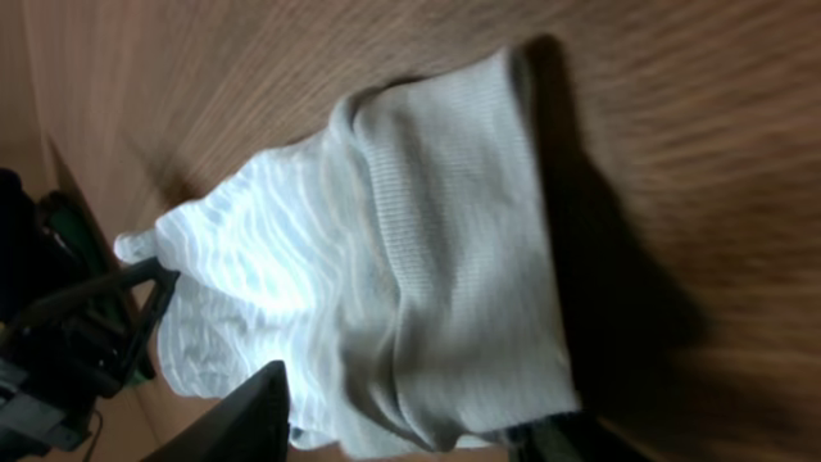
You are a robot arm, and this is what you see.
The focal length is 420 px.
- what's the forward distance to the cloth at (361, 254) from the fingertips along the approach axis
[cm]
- 2.3 centimetres.
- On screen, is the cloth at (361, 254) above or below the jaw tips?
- Above.
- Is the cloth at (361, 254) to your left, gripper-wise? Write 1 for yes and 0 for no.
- 1
